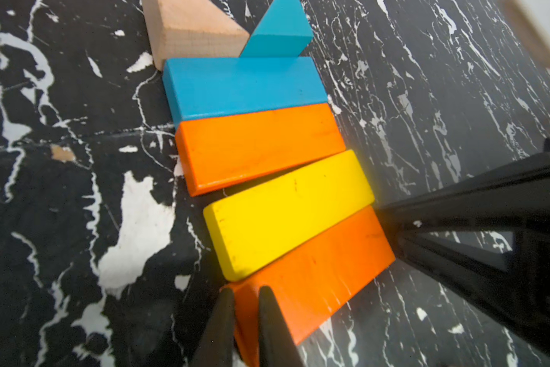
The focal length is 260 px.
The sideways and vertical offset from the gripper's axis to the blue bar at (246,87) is 0.1cm to the left and 5.7cm up.
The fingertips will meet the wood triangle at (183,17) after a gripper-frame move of 2.7cm to the left, 8.7cm up and 6.0cm forward.
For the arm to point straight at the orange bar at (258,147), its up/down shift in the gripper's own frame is 3.6cm up.
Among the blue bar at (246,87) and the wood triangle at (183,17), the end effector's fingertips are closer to the blue bar.
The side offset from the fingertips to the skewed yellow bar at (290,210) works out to 1.8cm to the right.
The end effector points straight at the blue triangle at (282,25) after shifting 1.8cm to the right and 8.3cm up.
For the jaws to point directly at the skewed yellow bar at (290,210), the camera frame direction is up.
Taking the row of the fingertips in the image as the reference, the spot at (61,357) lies below it.
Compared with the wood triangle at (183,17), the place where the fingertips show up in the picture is lower.
